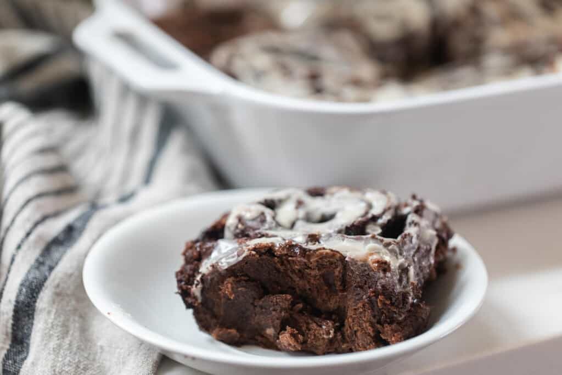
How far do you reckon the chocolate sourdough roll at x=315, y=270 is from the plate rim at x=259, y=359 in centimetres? 3.8
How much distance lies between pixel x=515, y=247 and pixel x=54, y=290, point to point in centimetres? 19.6
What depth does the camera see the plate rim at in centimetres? 34.1
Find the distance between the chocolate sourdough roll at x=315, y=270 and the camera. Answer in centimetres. 35.9
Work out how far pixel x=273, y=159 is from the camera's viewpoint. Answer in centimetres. 46.7
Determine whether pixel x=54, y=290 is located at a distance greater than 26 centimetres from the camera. yes
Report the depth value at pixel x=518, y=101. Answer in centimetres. 44.3
